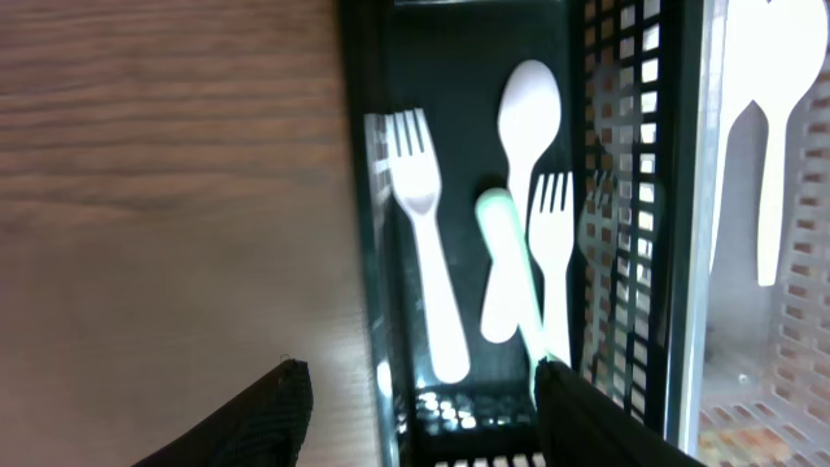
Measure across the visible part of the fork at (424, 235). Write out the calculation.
Actual size ≈ 16.4 cm
Edges: (404, 112), (449, 382)
Size in pixels = sqrt((449 - 404)^2 + (382 - 112)^2) = 274 px
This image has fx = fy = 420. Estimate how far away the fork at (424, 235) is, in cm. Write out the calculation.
Distance from the camera = focal length * actual size / size in pixels = 420 * 16.4 / 274 = 25.1 cm
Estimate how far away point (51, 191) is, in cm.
23.1
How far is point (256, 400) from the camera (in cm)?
7.1
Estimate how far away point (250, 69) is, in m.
0.225
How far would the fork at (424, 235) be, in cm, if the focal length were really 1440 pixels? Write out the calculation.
Distance from the camera = focal length * actual size / size in pixels = 1440 * 16.4 / 274 = 86.2 cm
